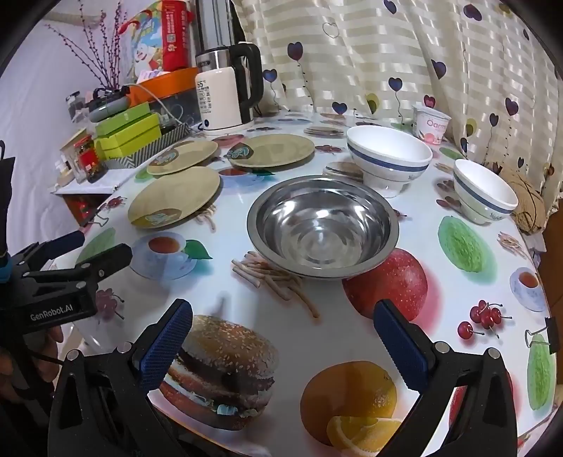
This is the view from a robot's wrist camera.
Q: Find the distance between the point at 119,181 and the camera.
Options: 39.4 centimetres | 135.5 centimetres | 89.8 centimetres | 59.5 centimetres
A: 39.4 centimetres
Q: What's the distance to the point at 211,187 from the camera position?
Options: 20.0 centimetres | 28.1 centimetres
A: 28.1 centimetres
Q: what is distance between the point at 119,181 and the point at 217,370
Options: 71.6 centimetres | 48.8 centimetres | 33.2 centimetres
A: 48.8 centimetres
